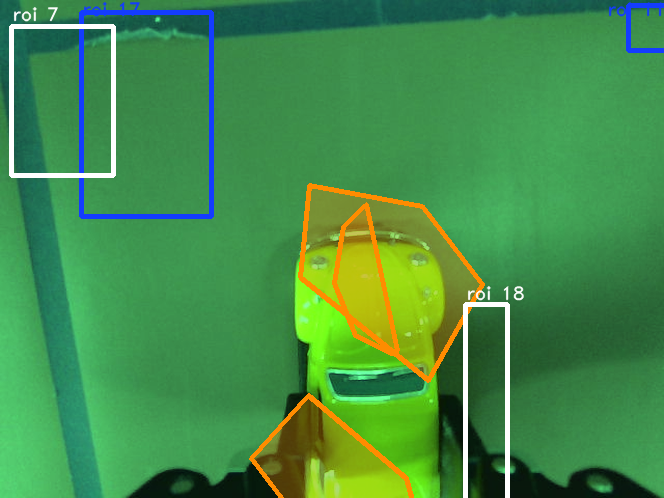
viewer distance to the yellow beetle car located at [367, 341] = 14.5 cm
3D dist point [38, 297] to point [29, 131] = 5.7 cm
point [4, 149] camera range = 15.8 cm
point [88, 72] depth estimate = 15.7 cm
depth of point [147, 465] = 17.7 cm
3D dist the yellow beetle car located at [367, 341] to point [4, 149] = 13.5 cm
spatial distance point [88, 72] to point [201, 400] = 11.9 cm
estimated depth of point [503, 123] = 16.6 cm
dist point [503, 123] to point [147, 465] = 17.8 cm
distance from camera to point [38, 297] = 16.8 cm
